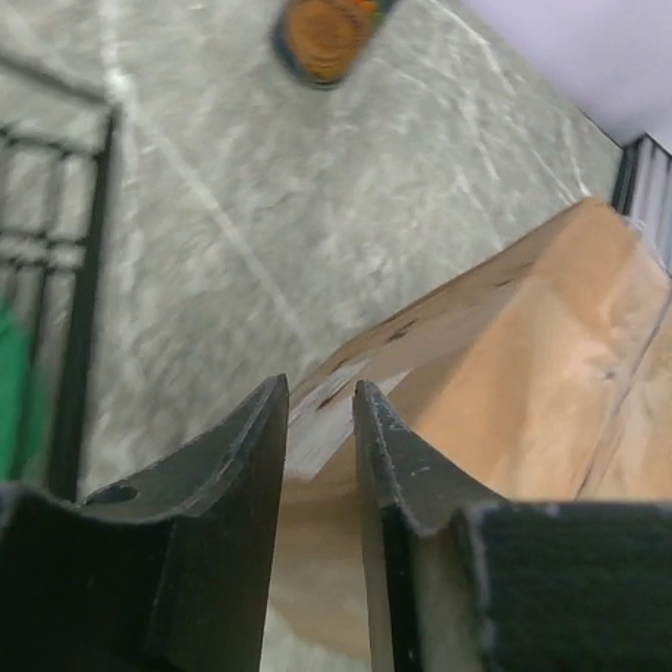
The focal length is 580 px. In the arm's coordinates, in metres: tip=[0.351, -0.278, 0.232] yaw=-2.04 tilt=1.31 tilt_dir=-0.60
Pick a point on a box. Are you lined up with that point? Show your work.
Box: pixel (561, 370)
Spot straight below the gripper: (167, 485)
Error right in the picture ≈ 0.083 m
Error up in the picture ≈ 0.017 m
Picture right, in the arm's axes = (cos(yaw), sin(yaw)) = (cos(-2.04), sin(-2.04)) = (-0.452, -0.892)
Picture up, in the arm's axes = (-sin(yaw), cos(yaw)) = (0.892, -0.452)
Move = error right × picture right + error up × picture up = 0.083 × (-0.452, -0.892) + 0.017 × (0.892, -0.452) = (-0.022, -0.082) m
New position = tip + move = (0.351, -0.278) + (-0.022, -0.082) = (0.329, -0.360) m
Distance to move = √((-0.022)² + (-0.082)²) = 0.085 m
Lined up (within 0.02 m)? 0.085 ≥ 0.02, so no
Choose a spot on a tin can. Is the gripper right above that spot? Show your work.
Tin can: pixel (336, 8)
Spot straight below the gripper: (167, 485)
Error right in the picture ≈ 0.059 m
Error up in the picture ≈ 0.321 m
Picture right, in the arm's axes = (cos(yaw), sin(yaw)) = (cos(-2.04), sin(-2.04)) = (-0.452, -0.892)
Picture up, in the arm's axes = (-sin(yaw), cos(yaw)) = (0.892, -0.452)
Move = error right × picture right + error up × picture up = 0.059 × (-0.452, -0.892) + 0.321 × (0.892, -0.452) = (0.260, -0.198) m
New position = tip + move = (0.351, -0.278) + (0.260, -0.198) = (0.611, -0.476) m
Distance to move = √(0.260² + (-0.198)²) = 0.327 m
Lined up (within 0.02 m)? 0.327 ≥ 0.02, so no
